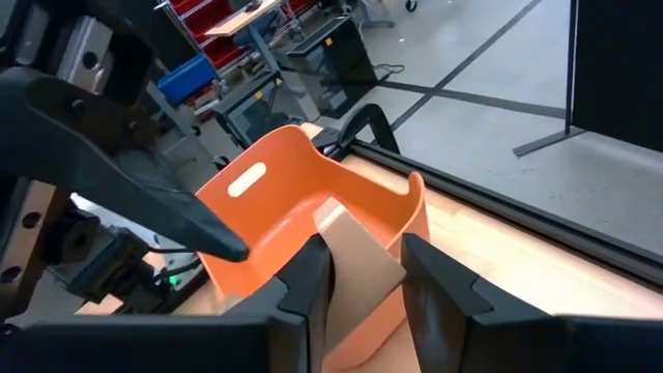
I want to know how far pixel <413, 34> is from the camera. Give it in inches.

114.3 inches.

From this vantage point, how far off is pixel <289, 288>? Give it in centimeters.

6.8 centimeters.

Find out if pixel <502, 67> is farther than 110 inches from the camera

No.

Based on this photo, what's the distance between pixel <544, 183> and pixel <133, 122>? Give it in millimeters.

1456 millimeters.

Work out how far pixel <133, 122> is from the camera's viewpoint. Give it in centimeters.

12.9 centimeters.

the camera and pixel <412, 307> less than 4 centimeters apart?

No.

